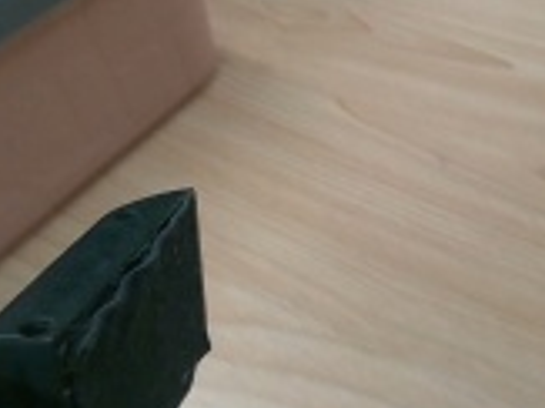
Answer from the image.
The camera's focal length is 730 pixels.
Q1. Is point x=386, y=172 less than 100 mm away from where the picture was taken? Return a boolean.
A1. False

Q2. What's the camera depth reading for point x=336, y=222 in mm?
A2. ~255 mm.

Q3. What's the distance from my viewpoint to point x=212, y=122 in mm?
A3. ~308 mm.

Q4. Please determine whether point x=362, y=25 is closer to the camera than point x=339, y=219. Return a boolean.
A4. False

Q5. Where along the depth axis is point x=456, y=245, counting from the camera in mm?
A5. ~236 mm.

